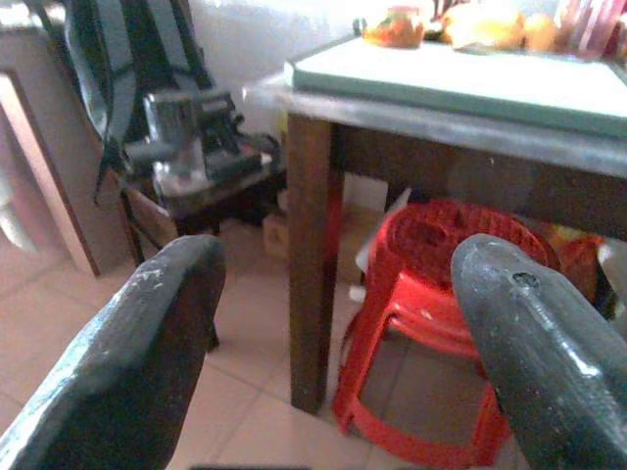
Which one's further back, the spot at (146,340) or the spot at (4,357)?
The spot at (4,357).

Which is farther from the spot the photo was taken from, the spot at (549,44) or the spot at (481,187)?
The spot at (549,44).

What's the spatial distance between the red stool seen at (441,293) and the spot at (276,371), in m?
Around 0.585 m.

